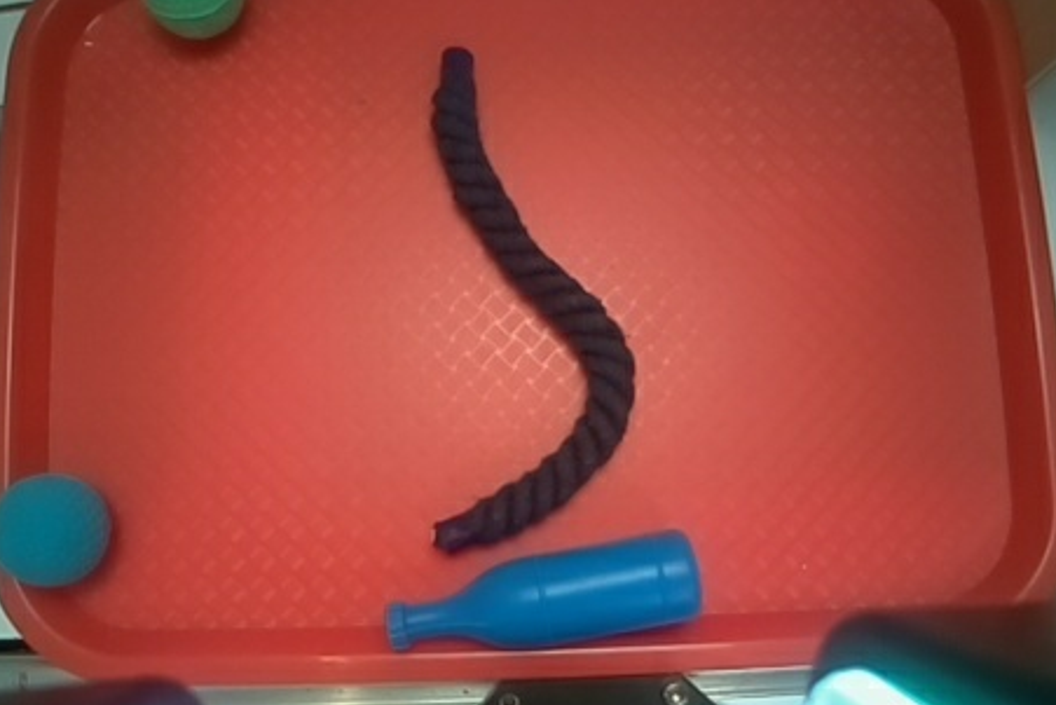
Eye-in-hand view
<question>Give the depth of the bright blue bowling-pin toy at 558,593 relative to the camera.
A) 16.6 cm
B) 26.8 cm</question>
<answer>B</answer>
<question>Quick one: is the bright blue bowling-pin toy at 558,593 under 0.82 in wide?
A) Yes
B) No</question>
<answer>B</answer>
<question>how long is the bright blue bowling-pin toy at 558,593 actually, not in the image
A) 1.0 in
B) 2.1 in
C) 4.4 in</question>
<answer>C</answer>
